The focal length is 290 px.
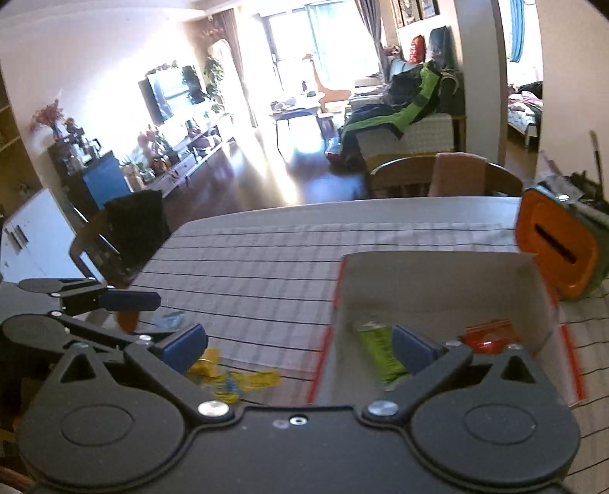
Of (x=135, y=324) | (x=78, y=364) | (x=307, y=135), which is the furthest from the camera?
(x=307, y=135)

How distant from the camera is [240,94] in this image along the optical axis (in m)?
4.23

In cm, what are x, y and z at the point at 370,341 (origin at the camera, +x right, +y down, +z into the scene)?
(8.8, 12.4, 35.8)

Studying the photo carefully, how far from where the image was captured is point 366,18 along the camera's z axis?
327.6 centimetres

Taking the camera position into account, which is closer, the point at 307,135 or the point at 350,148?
the point at 350,148

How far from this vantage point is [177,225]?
2600 mm

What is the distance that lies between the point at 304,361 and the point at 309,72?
180.22 inches

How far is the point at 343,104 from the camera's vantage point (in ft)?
13.36

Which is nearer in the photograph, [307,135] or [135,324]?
[135,324]

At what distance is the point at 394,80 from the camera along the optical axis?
1810 millimetres

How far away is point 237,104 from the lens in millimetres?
4263

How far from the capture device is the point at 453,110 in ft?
5.54

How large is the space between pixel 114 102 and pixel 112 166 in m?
0.99

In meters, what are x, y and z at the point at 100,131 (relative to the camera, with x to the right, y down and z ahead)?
(-2.042, -1.193, 2.187)

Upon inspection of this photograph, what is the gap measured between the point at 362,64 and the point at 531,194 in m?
4.56

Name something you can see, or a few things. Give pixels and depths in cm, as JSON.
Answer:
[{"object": "green snack packet", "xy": [379, 344], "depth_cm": 35.2}]

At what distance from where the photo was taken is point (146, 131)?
2.84 m

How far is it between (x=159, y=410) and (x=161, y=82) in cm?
408.4
